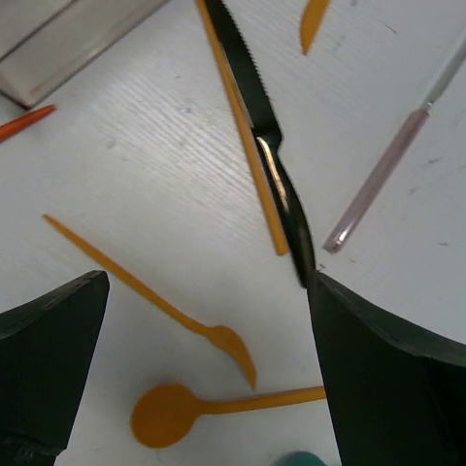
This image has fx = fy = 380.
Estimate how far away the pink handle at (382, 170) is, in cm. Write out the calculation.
True size ≈ 12.1 cm
Edges: (330, 251), (423, 109)
Apparent size = √((423 - 330)² + (251 - 109)²) = 170 px
Distance from the camera = focal length · true size / apparent size = 380 · 12.1 / 170 = 27.0 cm
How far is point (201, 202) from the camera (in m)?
0.255
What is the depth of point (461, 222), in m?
0.273
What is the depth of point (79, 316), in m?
0.122
